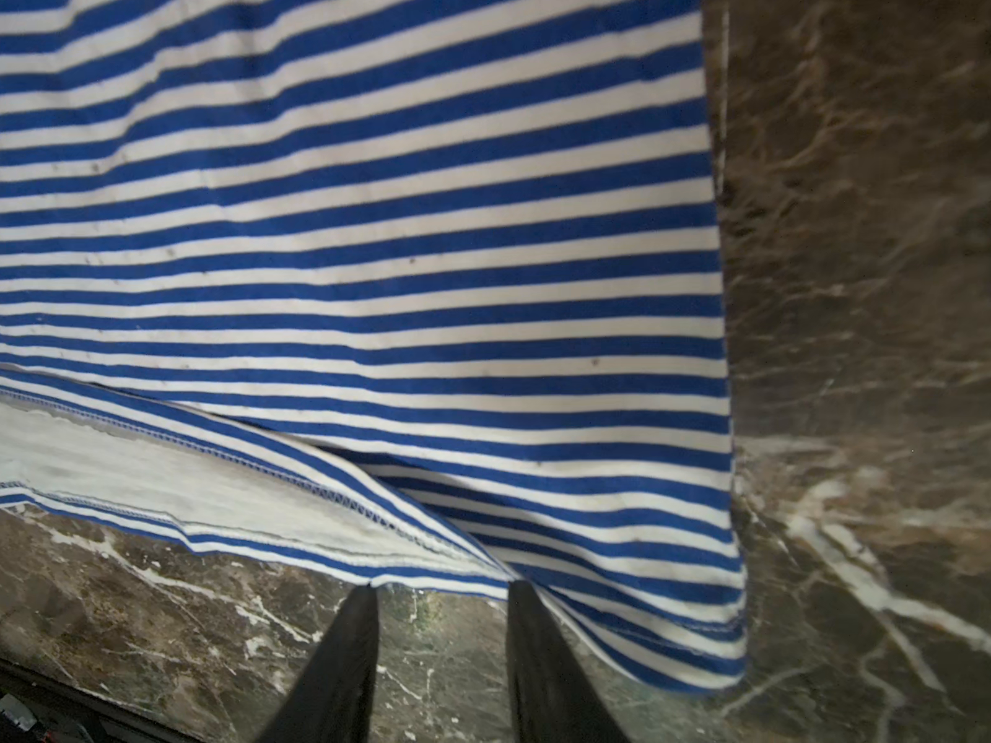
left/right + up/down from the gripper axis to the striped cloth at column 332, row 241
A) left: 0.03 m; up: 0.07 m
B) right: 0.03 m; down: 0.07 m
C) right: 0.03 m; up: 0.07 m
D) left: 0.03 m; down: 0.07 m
A) left: 0.03 m; up: 0.07 m
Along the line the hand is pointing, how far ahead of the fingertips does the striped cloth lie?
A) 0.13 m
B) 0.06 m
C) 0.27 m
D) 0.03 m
B) 0.06 m
